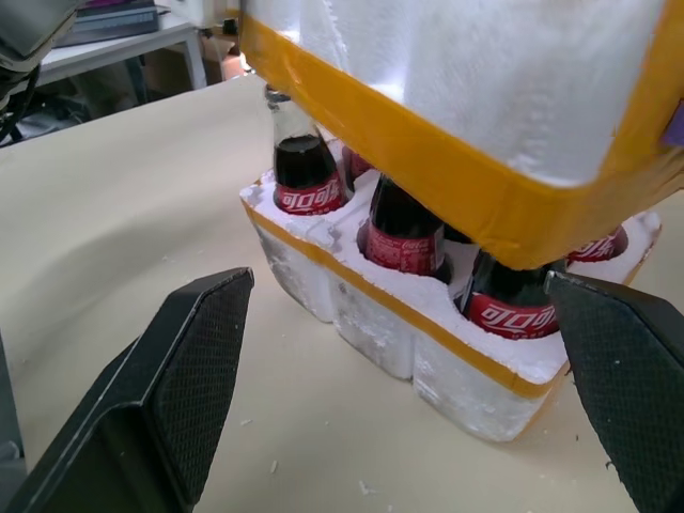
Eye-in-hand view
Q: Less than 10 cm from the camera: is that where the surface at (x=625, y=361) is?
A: Yes
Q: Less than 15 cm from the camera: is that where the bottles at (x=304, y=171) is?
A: No
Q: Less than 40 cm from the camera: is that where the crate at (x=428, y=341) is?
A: Yes
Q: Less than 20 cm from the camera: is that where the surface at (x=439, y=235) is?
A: No
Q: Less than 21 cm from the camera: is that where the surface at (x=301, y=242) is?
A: No
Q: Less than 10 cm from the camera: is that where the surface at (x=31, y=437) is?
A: No
